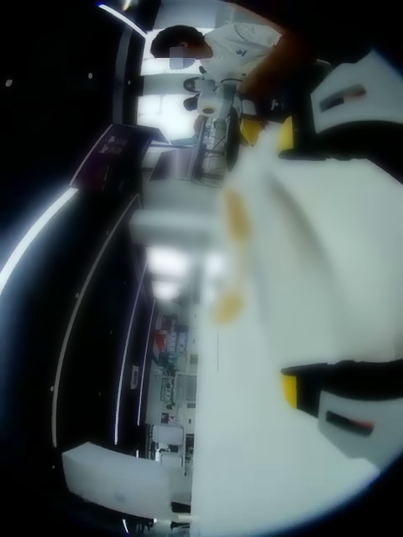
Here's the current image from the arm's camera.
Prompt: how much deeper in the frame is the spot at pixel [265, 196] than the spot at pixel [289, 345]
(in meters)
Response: about 0.11 m

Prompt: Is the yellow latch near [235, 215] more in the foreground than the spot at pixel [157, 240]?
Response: yes

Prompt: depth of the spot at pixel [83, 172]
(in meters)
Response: about 0.71 m

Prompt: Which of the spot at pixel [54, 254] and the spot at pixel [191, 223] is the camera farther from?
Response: the spot at pixel [191, 223]

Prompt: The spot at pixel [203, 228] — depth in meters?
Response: about 4.32 m

